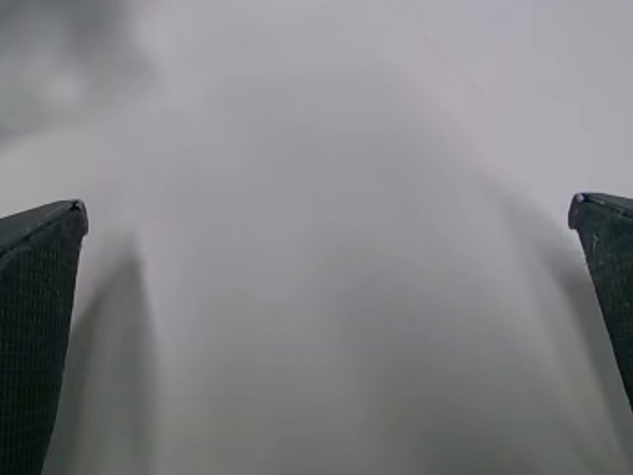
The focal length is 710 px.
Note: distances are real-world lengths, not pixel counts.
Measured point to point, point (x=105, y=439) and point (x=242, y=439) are 2 centimeters apart.
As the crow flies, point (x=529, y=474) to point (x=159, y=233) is 7 centimeters.
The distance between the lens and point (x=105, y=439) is 10 centimeters.
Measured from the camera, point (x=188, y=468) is 9 centimeters away.
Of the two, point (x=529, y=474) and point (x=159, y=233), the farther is point (x=159, y=233).
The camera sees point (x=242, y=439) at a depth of 10 centimeters.
